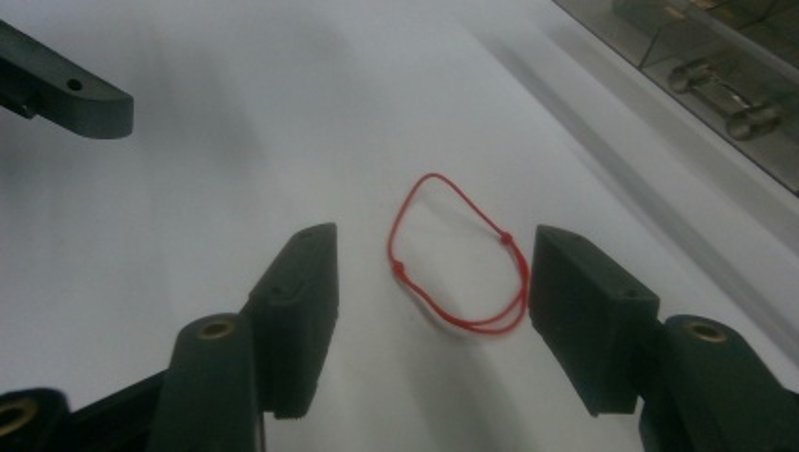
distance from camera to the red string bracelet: 14.6 cm
